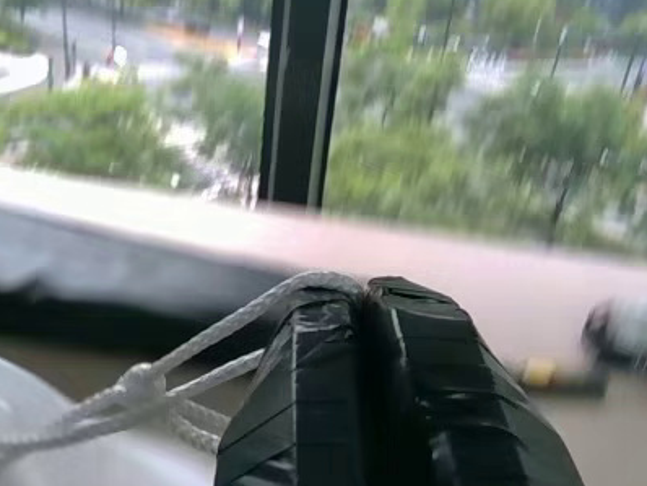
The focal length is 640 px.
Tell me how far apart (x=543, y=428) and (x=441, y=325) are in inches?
0.67

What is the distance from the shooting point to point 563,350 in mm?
422

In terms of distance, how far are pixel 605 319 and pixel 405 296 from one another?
396 mm

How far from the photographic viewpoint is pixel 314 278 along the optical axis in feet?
0.32

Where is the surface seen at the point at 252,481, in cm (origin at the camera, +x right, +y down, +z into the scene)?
(-0.7, 2.2, 5.9)

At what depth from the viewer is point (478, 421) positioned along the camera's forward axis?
0.06 meters

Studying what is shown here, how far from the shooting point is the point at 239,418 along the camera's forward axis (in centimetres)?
6.9

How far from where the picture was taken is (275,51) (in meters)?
0.77

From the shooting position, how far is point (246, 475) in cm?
6.0

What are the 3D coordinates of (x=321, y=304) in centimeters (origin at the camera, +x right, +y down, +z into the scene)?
(0.0, 0.8, 8.8)

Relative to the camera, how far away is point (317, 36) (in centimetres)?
76.3

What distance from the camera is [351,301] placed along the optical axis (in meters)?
0.09

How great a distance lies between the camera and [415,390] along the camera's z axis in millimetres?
67

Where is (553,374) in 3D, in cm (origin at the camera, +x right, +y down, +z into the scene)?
(14.0, 8.0, 39.7)
